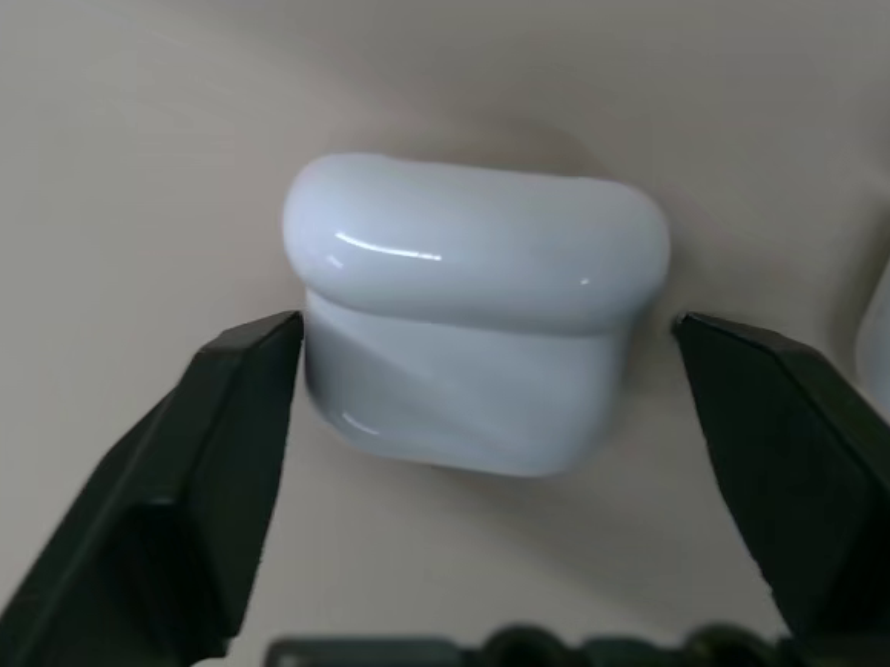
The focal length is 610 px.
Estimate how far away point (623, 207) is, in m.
0.08
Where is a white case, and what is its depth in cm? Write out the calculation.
Position in the image: (476, 335)
Opposite edges: (306, 300), (629, 335)
Apparent size = sqrt((629 - 306)^2 + (335 - 300)^2) = 325 px
Physical size: about 4.8 cm
Distance from the camera = focal length * physical size / apparent size = 610 * 4.8 / 325 = 9.0 cm
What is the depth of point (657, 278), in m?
0.08
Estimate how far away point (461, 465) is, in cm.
9.3
